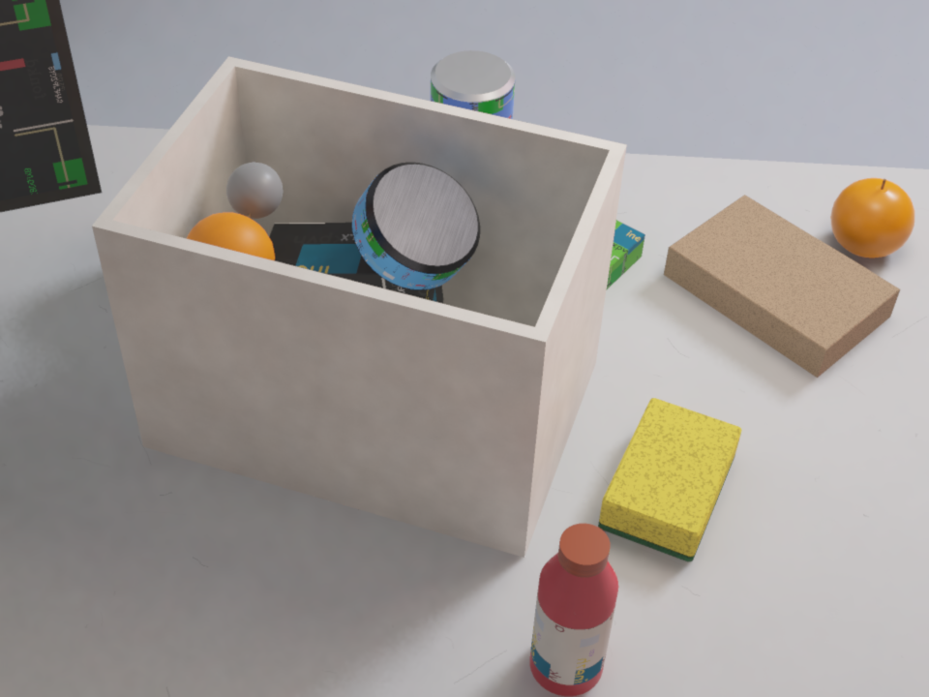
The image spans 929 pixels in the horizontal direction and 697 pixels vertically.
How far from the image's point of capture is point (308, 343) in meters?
0.859

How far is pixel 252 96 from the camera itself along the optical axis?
98.7 cm

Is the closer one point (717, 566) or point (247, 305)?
point (247, 305)

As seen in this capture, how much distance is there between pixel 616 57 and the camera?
8.586 ft

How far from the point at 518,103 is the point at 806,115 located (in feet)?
1.771

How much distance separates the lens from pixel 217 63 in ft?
8.430

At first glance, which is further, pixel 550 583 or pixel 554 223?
pixel 554 223

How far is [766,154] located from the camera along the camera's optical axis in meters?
2.417

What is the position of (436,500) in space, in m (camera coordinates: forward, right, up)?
(0.933, -0.019, -0.106)

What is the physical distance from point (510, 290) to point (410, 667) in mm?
308

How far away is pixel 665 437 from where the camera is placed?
0.983m

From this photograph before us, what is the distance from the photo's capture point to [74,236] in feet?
3.831

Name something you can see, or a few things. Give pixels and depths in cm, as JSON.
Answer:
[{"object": "box", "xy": [781, 284], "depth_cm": 109.9}, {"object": "can", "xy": [415, 226], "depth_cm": 90.1}]

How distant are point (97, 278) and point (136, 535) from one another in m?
0.275

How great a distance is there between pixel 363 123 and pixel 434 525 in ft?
0.966

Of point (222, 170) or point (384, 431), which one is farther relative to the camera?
point (222, 170)

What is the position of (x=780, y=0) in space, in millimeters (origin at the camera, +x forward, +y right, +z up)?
(2775, 656, 722)

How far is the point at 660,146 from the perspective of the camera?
2.425m
